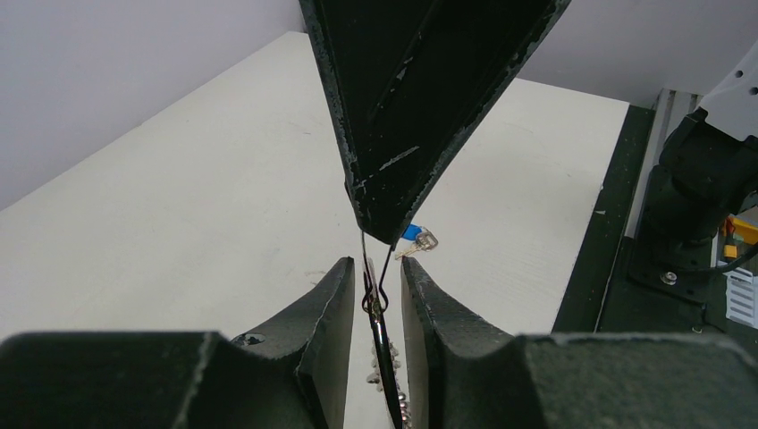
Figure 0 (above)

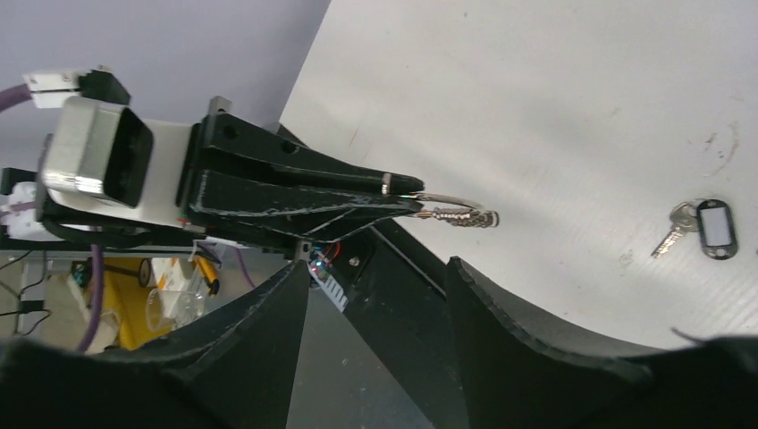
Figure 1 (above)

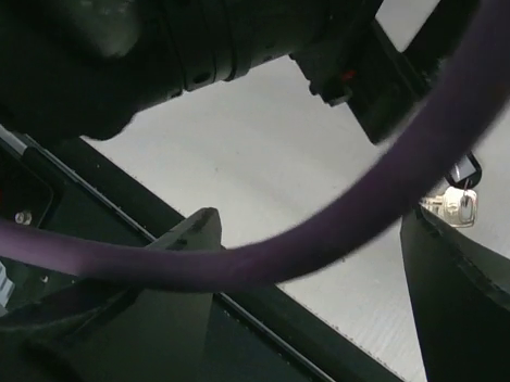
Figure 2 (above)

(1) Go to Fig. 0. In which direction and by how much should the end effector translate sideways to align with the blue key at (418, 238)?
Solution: Right: 4.1 cm.
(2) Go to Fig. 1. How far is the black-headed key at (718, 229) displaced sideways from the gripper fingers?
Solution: Right: 27.1 cm.
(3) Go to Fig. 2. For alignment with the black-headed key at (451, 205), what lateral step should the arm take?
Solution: Right: 8.6 cm.
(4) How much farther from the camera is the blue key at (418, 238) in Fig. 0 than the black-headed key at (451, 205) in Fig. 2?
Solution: 15.8 cm.
